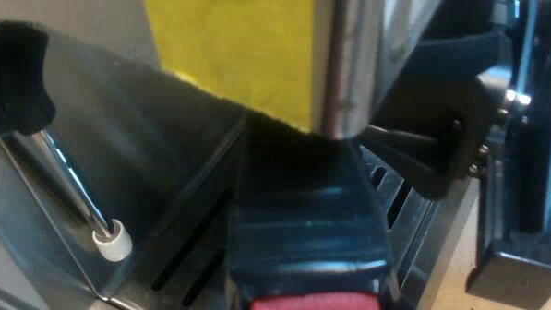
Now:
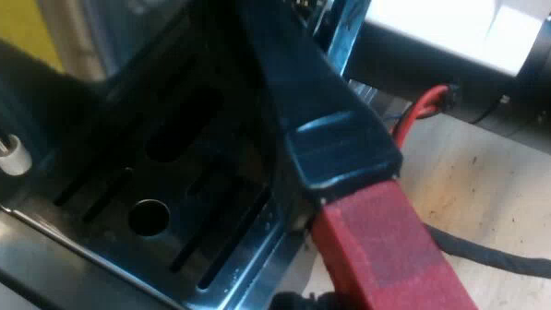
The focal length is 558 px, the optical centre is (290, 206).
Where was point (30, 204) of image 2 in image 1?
[128, 291]
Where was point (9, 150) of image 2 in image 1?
[113, 235]
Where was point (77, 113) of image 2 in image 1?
[168, 194]
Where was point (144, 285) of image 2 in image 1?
out of view
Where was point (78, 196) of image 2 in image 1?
[175, 279]
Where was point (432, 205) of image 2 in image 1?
hidden
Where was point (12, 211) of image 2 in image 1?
[109, 299]
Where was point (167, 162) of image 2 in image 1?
hidden
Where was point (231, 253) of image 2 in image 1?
out of view
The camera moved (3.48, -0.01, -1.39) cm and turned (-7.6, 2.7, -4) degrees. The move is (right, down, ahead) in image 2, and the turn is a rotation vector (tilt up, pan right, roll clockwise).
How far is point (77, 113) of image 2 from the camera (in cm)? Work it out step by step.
Match in image 1: (168, 194)
Lens distortion: small
Corrected for the turn = (168, 194) rotated by (7.6, -2.7, 4) degrees = (142, 109)
Parallax in x = 142 - 77 = 65 px
Pixels from centre = 142 - 290 = -148 px
Depth = (focal length * move right - pixels from centre * move ahead) / parallax = (558 * 3.48 - (-148) * (-1.39)) / 65 = (1941.84 - 205.72) / 65 = 1736.12 / 65 = 26.7 cm
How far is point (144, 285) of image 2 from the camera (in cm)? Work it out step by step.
Match in image 1: out of view, so can't triangulate
Estimated depth: about 24.5 cm
